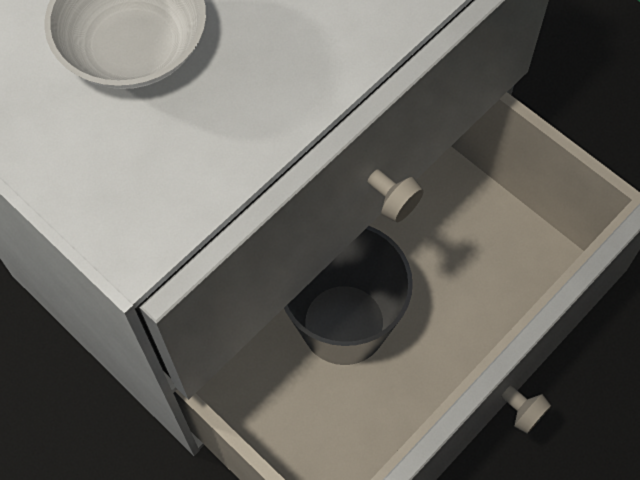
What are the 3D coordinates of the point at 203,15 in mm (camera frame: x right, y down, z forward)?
(-59, -114, 555)

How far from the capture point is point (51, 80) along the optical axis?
1.872 ft

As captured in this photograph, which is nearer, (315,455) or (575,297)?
(575,297)

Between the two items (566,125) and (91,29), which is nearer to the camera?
(91,29)

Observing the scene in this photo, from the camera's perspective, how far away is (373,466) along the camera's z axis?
29.94 inches

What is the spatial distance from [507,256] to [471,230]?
0.034m

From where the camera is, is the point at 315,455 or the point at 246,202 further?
the point at 315,455

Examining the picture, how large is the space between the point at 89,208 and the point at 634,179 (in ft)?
1.601

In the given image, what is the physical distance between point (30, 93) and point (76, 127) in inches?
1.31

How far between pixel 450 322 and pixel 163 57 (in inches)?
13.13

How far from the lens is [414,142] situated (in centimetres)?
64.4

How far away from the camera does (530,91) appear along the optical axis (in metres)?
0.898

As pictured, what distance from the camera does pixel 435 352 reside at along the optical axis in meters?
0.795

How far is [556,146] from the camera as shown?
0.752m

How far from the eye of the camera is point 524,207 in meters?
0.844

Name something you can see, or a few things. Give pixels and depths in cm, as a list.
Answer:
- cup (354, 300): 80.8 cm

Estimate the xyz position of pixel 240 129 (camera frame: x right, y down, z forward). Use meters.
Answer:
(-0.041, -0.057, 0.557)

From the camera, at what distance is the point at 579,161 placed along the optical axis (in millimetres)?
744
